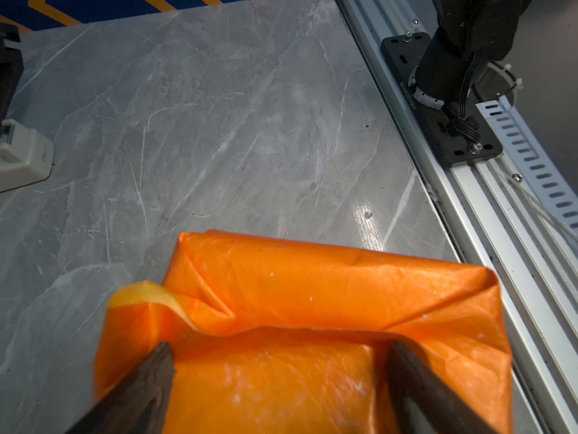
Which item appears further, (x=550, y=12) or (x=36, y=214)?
(x=550, y=12)

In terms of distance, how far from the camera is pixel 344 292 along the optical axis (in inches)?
4.24

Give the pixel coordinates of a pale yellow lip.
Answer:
(152,294)

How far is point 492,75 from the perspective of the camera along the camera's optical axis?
33.2 cm

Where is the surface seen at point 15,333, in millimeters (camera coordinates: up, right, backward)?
(-94, -237, -216)

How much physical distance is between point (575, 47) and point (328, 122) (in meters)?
0.375

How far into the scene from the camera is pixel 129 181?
27.3 cm

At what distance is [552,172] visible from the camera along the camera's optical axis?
28.3cm

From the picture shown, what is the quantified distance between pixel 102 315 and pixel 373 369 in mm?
235

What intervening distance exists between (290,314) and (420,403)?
49 mm

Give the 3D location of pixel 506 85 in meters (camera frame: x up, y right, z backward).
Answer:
(0.157, 0.277, -0.329)

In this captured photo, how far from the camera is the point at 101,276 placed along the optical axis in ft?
0.771

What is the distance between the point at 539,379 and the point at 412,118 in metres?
0.257

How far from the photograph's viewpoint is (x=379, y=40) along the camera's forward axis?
1.203ft

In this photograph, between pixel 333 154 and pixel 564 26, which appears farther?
pixel 564 26

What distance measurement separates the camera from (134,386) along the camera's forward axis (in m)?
0.070

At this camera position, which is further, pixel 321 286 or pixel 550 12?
pixel 550 12

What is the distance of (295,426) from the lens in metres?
0.086
